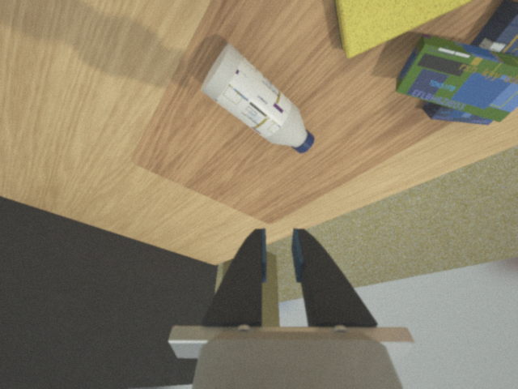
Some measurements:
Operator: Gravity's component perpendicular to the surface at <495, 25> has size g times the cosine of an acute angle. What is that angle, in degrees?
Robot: ~90 degrees
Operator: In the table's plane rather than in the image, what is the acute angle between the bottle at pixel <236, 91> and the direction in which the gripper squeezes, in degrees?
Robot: ~43 degrees
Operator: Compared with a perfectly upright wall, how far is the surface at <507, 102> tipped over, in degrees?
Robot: ~66 degrees
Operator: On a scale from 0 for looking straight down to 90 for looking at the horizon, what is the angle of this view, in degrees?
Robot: ~52 degrees
